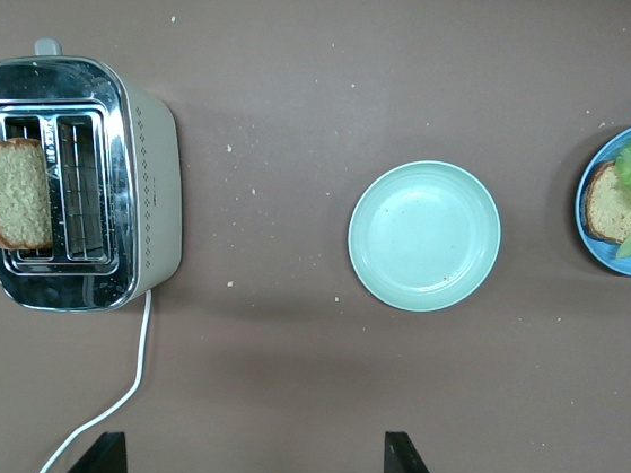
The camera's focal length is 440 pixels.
The toaster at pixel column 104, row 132: how far above or below the gripper axis, as the wrist camera sees it (m)? Answer in a sentence.
In the gripper frame, the vertical correction needed to align with the toaster is 0.176m up.

Camera-to-bread slice at pixel column 8, row 180 range (m)? Answer in a sentence.
Relative to the camera, the bread slice at pixel column 8, row 180 sits at a depth of 0.402m.

Looking at the image, how far left or right of the fingertips is the toaster (m)? Answer in a sentence.
Laterally, the toaster lies away from the gripper tips by 0.162m to the left.

Tell me how much farther the gripper must advance to line up with the toaster. [m] Answer in a sentence.
The approach depth from the fingertips to the toaster is about 0.267m.

Tell me the sideways distance I'd have to cover to line up with the bread slice at pixel column 8, row 180. [m] Answer in a sentence.
Taken left-right from the claw, the bread slice at pixel column 8, row 180 is located 0.246m to the left.

